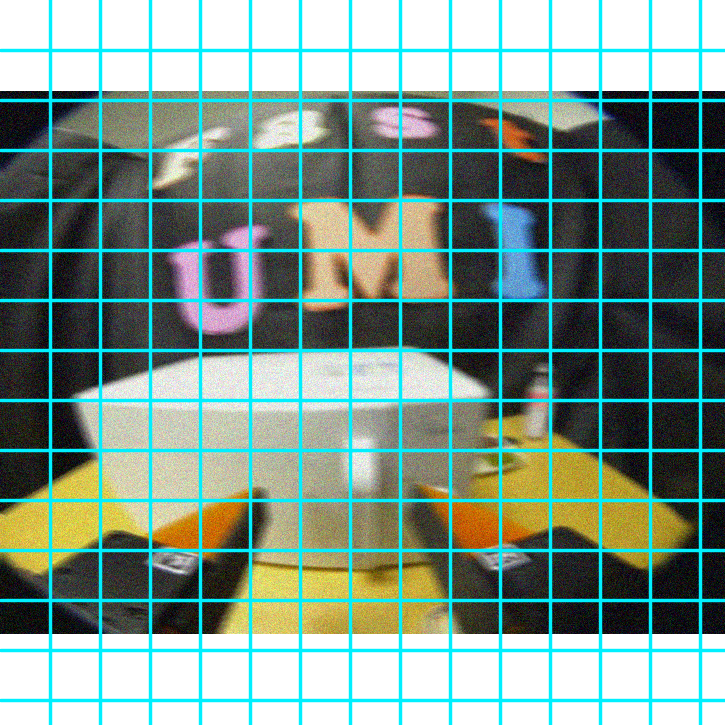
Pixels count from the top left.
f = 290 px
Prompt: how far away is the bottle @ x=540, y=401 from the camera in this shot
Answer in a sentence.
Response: Relative to the camera, the bottle @ x=540, y=401 sits at a depth of 51.7 cm.

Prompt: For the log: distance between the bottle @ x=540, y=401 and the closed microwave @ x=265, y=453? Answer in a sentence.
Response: The distance from the bottle @ x=540, y=401 to the closed microwave @ x=265, y=453 is 56.7 cm.

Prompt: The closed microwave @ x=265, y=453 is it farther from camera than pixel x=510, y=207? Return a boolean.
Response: false

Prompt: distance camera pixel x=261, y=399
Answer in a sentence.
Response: The range from the camera to pixel x=261, y=399 is 20.0 cm.

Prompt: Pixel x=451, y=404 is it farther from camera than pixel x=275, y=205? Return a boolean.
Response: false

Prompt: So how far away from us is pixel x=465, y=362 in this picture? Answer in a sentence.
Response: Pixel x=465, y=362 appears at a camera distance of 66.3 cm.

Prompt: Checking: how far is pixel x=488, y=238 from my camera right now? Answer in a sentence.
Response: The photo places pixel x=488, y=238 at a depth of 59.3 cm.

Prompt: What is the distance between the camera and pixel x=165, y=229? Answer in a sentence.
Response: The range from the camera to pixel x=165, y=229 is 59.4 cm.

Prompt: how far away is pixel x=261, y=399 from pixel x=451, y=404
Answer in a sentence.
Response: The distance of pixel x=451, y=404 from pixel x=261, y=399 is about 14.2 cm.

